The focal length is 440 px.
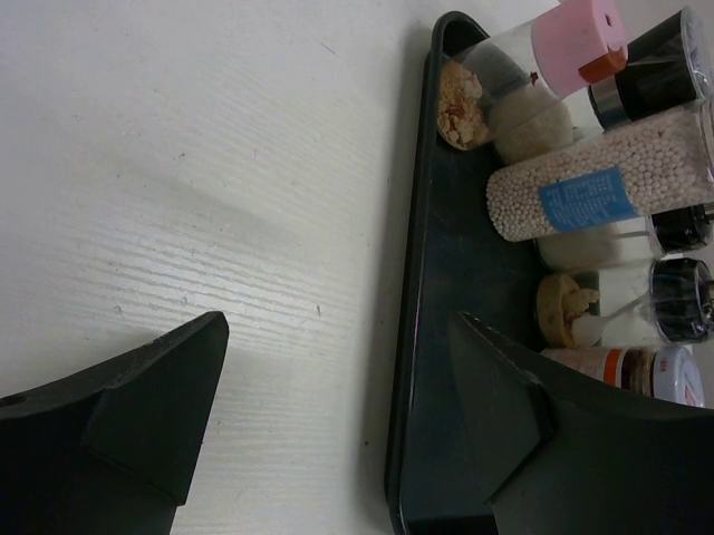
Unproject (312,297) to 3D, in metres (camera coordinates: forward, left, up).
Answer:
(0.215, 0.018, -0.012)

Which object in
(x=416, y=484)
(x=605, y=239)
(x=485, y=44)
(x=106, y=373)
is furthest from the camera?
(x=605, y=239)

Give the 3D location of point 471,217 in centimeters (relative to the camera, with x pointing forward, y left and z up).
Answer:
(31.3, -8.8, 4.0)

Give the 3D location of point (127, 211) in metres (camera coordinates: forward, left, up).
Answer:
(0.166, 0.085, 0.024)

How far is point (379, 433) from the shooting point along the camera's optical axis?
23.0 cm

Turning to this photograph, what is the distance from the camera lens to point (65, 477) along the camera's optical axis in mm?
67

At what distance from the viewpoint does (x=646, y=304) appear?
0.967ft

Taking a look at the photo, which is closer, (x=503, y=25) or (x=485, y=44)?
(x=485, y=44)

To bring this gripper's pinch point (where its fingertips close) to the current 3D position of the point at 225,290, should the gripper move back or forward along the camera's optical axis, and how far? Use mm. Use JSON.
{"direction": "forward", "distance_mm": 37}

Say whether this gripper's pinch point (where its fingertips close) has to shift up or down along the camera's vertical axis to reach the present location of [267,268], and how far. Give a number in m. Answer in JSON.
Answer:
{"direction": "up", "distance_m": 0.019}

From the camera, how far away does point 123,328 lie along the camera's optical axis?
15.9cm

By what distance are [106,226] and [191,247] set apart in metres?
0.032

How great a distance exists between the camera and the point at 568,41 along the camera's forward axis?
229 mm

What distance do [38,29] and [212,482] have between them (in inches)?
7.12

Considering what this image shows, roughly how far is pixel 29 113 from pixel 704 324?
0.374 m

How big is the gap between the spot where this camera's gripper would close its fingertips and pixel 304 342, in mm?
63

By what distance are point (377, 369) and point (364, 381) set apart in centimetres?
1.1

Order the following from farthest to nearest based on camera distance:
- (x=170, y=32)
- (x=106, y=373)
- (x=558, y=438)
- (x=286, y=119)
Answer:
1. (x=286, y=119)
2. (x=170, y=32)
3. (x=106, y=373)
4. (x=558, y=438)

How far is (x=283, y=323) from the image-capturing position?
0.202m

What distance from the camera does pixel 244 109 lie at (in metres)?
0.205

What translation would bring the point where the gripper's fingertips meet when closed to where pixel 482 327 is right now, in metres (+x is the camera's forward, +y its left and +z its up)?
(-0.026, -0.043, 0.001)

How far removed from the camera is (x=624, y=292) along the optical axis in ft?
1.018

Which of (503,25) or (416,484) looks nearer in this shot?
(416,484)

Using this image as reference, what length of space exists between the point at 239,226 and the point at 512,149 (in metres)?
0.232

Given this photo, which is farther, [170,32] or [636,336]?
[636,336]

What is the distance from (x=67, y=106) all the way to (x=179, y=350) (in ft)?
0.365

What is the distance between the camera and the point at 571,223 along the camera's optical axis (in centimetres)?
29.1
